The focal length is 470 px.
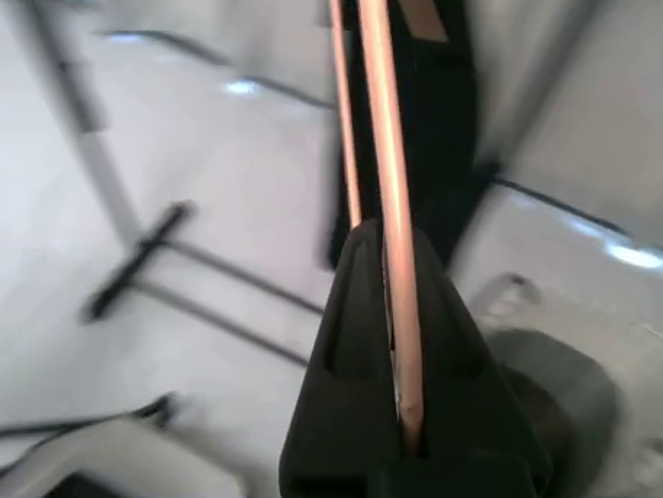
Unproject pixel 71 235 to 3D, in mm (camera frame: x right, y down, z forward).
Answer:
(-697, -35, 1275)

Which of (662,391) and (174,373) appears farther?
(174,373)

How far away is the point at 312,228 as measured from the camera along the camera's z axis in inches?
53.69

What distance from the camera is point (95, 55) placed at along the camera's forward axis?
167.4 centimetres

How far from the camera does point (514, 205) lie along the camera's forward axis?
1479 mm

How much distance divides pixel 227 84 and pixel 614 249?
138.5cm

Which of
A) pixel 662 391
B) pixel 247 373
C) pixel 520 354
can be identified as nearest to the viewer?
pixel 662 391

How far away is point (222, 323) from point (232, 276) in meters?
0.133

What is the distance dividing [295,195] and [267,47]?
571 mm

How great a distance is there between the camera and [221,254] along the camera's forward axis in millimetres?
1286

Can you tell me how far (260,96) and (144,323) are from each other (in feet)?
2.895

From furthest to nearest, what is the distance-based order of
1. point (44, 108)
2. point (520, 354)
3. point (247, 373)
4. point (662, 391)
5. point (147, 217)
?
point (44, 108)
point (147, 217)
point (247, 373)
point (520, 354)
point (662, 391)

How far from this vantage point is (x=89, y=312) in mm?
1147

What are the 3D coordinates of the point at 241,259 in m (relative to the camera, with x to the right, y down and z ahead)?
(-0.244, 0.028, 1.287)

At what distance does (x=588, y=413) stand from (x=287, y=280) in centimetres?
75.6

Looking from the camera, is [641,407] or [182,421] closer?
[641,407]

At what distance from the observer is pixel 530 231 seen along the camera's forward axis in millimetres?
1430

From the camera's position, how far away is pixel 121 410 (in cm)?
104.8

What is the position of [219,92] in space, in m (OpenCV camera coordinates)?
(-0.387, -0.543, 1.637)

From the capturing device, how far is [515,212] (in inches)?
57.68

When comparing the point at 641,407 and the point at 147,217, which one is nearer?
the point at 641,407

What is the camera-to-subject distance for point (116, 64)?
1.657 meters

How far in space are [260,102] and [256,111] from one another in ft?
0.148
